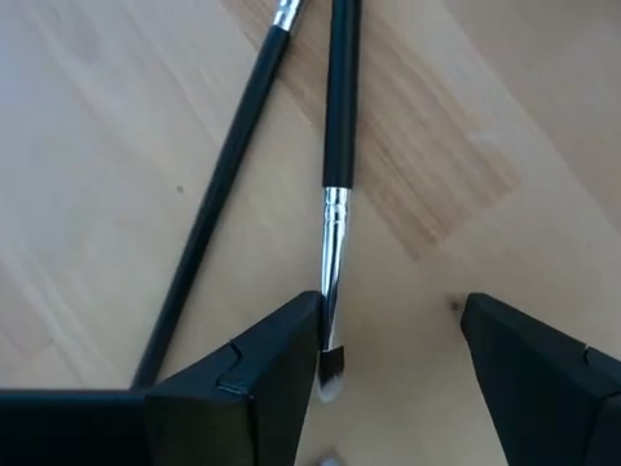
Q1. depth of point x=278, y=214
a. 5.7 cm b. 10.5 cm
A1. b

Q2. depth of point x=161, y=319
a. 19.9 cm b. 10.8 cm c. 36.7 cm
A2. b

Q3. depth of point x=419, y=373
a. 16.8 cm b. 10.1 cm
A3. b

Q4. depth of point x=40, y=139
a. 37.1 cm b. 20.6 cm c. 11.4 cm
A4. c

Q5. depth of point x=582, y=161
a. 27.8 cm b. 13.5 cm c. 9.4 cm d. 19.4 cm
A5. c

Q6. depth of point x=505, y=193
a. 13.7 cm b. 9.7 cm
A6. b

